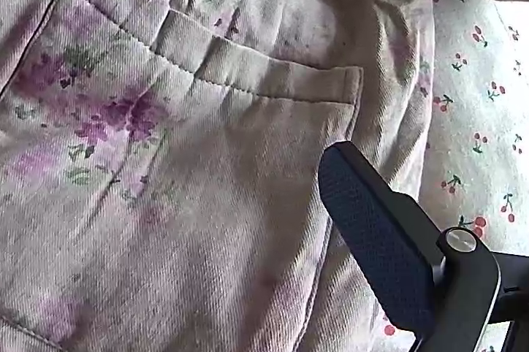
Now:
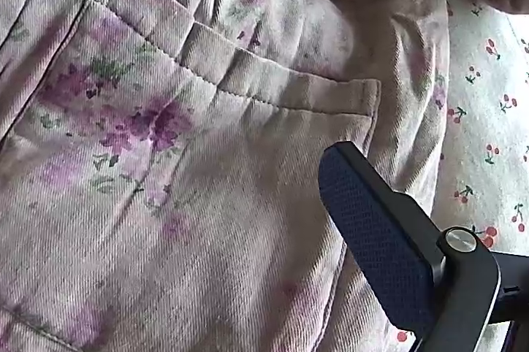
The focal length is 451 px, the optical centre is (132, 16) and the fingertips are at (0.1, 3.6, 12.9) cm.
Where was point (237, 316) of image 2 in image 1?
[216, 309]
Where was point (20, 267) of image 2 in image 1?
out of view
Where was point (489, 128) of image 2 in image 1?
[477, 116]
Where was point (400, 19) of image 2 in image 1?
[383, 5]
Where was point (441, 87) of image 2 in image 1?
[426, 74]
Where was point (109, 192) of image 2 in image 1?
[84, 183]
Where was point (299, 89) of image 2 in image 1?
[279, 77]
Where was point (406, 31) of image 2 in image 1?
[389, 18]
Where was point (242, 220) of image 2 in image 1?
[221, 212]
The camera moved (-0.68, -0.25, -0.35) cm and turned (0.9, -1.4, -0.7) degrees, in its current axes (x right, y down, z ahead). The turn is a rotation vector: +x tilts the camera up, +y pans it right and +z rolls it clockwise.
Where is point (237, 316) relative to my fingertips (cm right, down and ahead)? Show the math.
In image 1: (216, 309)
Lens distortion: too large to triangulate
Depth ≈ 14.6 cm
Right of the camera ≈ 4.1 cm
Down from the camera ≈ 11.8 cm
From the fingertips = (right, down, depth) - fingertips = (4.1, 11.8, 14.6) - (0.1, 3.6, 12.9) = (4.0, 8.2, 1.7) cm
Between the fingers? no
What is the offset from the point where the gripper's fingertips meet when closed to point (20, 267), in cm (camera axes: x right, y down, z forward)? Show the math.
In image 1: out of view, so can't triangulate
Depth ≈ 16.1 cm
Right of the camera ≈ -4.6 cm
Down from the camera ≈ 10.3 cm
From the fingertips = (right, down, depth) - fingertips = (-4.6, 10.3, 16.1) - (0.1, 3.6, 12.9) = (-4.7, 6.7, 3.2) cm
Between the fingers? no
